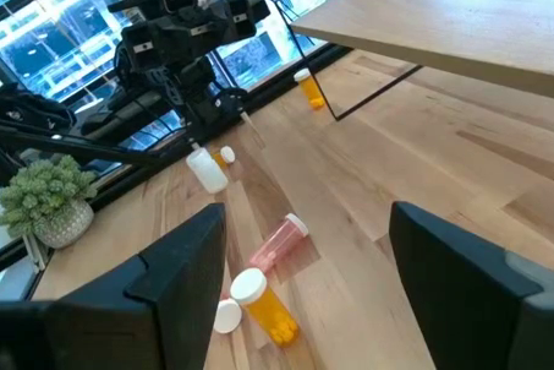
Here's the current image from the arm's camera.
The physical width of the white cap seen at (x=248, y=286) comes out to 2.5 cm.
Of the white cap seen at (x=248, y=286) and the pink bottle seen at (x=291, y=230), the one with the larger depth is the pink bottle.
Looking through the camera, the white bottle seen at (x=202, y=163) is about 54.1 cm away.
